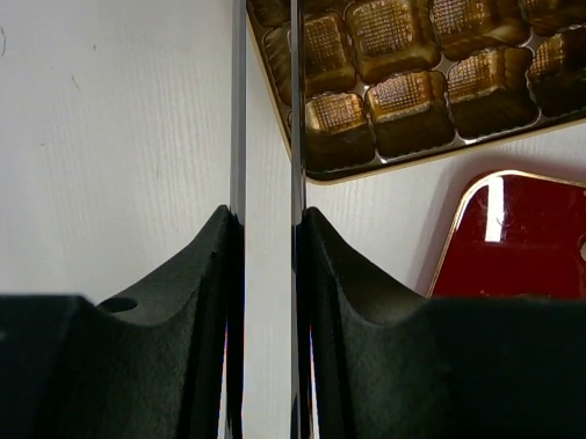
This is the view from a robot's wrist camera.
> How much farther forward along the tool axis is the red tray located at column 521, row 225 than the fingertips? A rough figure will do.
Along the gripper's pointing direction, the red tray located at column 521, row 225 lies ahead of the fingertips by 8cm.
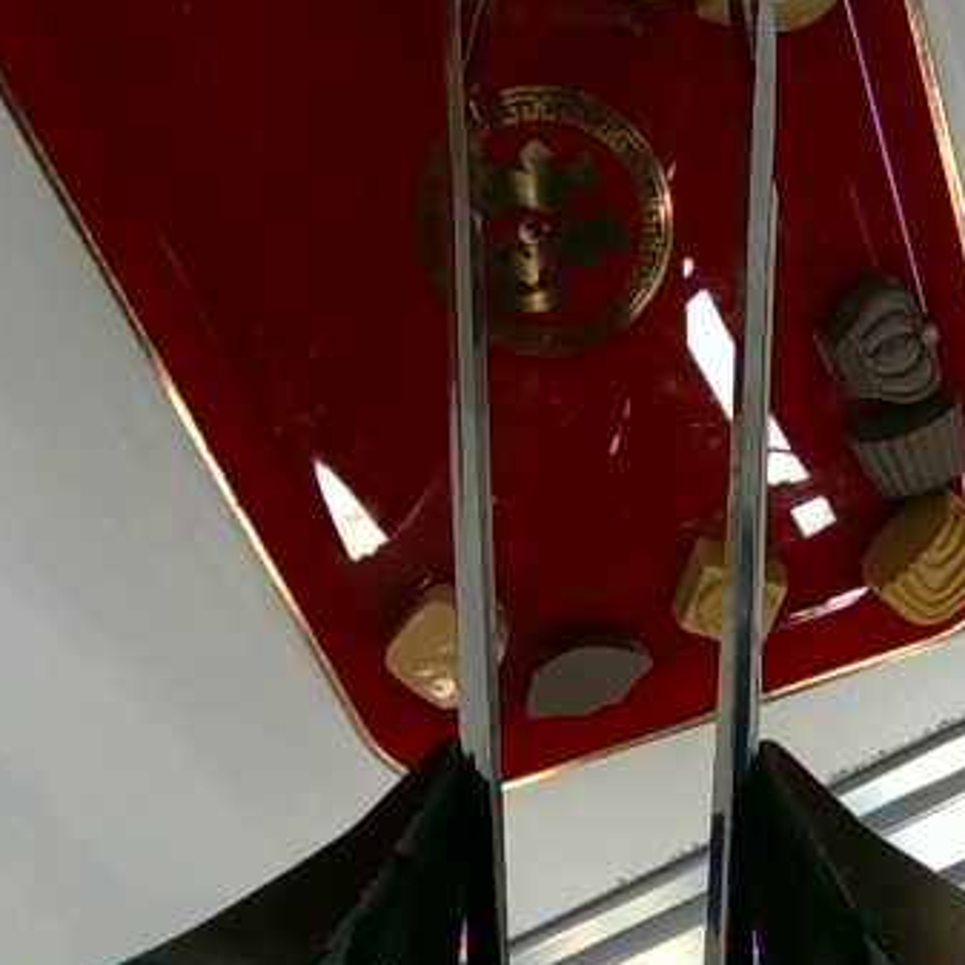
> How much farther forward along the tool axis is the red tray located at column 233, row 110 than the fingertips? A rough figure will do.
Along the gripper's pointing direction, the red tray located at column 233, row 110 lies ahead of the fingertips by 15cm.
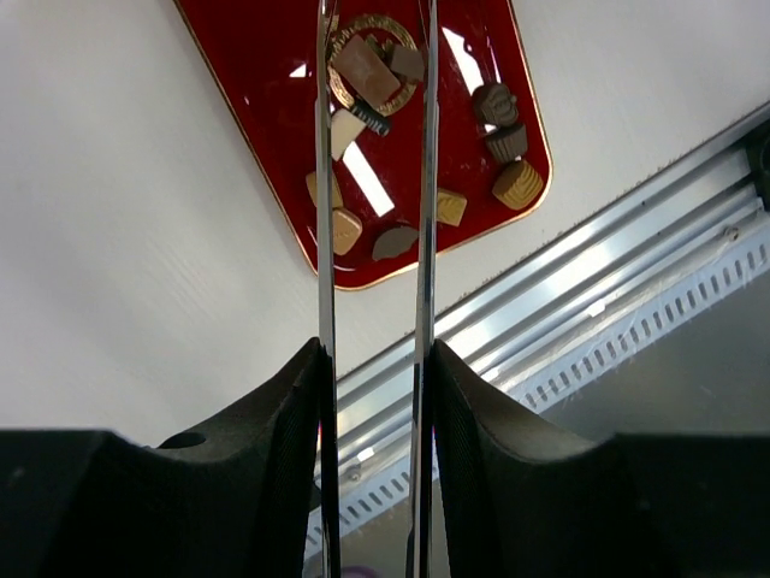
> How much farther forward along the tool axis is the red tray located at column 258, row 45 than the fingertips? A rough figure will do.
Along the gripper's pointing direction, the red tray located at column 258, row 45 lies ahead of the fingertips by 19cm.
